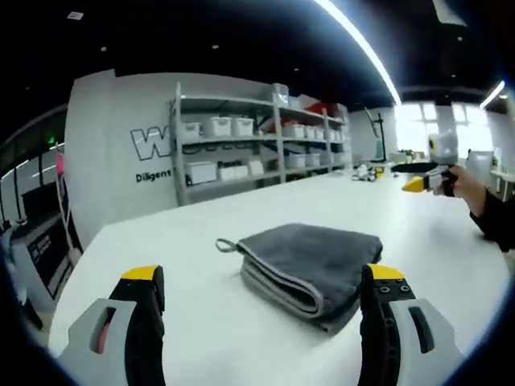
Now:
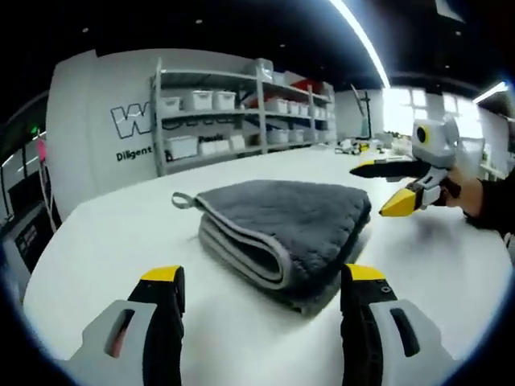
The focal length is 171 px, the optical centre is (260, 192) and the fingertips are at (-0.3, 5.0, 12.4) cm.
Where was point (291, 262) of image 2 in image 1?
[323, 299]
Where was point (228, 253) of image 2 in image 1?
[269, 292]
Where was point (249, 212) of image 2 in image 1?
[286, 259]
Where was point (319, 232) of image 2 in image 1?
[341, 275]
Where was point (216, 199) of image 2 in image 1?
[255, 245]
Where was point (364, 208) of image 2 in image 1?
[377, 251]
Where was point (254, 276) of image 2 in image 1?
[295, 309]
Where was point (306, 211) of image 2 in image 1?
[331, 258]
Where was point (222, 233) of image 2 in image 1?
[265, 275]
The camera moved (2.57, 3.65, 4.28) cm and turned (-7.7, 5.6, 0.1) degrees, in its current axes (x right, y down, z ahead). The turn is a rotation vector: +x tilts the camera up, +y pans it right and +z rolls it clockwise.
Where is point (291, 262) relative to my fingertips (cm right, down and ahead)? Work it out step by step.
In image 1: (323, 299)
Lens distortion: too large to triangulate
Depth ≈ 10.1 cm
Right of the camera ≈ 1.9 cm
Down from the camera ≈ 4.4 cm
From the fingertips = (right, down, depth) - fingertips = (1.9, 4.4, 10.1) - (-0.3, 5.0, 12.4) = (2.2, -0.6, -2.3) cm
Between the fingers? maybe
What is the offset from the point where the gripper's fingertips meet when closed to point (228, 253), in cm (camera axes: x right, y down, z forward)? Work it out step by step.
In image 1: (269, 292)
Lens distortion: too large to triangulate
Depth ≈ 16.2 cm
Right of the camera ≈ -3.2 cm
Down from the camera ≈ 6.1 cm
From the fingertips = (right, down, depth) - fingertips = (-3.2, 6.1, 16.2) - (-0.3, 5.0, 12.4) = (-2.9, 1.1, 3.8) cm
Between the fingers? no
